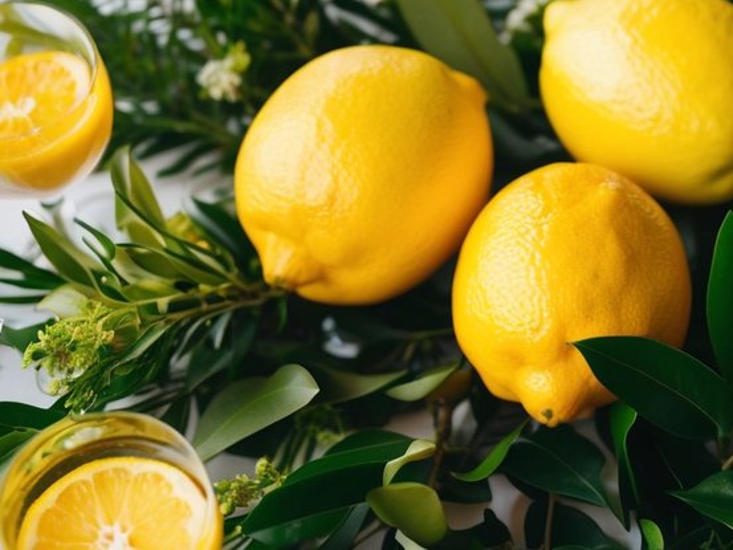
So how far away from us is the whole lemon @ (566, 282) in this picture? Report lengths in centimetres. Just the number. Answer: 77.2
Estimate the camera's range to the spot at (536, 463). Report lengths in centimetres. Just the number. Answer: 80.9
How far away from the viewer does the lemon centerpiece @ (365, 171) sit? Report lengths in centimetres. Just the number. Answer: 81.5
